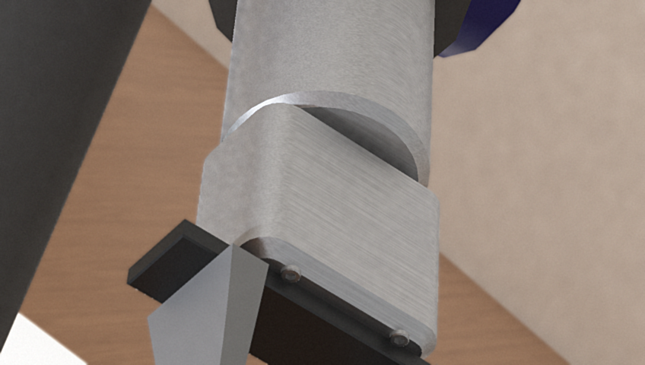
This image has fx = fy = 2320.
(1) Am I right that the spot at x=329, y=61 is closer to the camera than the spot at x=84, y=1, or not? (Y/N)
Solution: Y
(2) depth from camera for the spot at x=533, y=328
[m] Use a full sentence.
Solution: The camera depth at the spot at x=533, y=328 is 4.72 m.
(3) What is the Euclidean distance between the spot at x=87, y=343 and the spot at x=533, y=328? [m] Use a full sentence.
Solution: distance from the spot at x=87, y=343 to the spot at x=533, y=328 is roughly 1.37 m
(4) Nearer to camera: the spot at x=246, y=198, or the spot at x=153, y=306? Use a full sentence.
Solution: The nearer to the camera, of the spot at x=246, y=198 and the spot at x=153, y=306, is the spot at x=246, y=198.
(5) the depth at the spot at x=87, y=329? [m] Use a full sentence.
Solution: The distance from the camera to the spot at x=87, y=329 is 3.65 m.
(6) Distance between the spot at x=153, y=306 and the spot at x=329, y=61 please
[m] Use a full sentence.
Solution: From the spot at x=153, y=306 to the spot at x=329, y=61 it is 3.30 m.
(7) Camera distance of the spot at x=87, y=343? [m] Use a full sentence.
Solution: The photo places the spot at x=87, y=343 at a depth of 3.60 m.
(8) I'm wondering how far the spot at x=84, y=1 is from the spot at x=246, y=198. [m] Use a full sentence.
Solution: Measured point to point, the spot at x=246, y=198 and the spot at x=84, y=1 are 0.32 m apart.
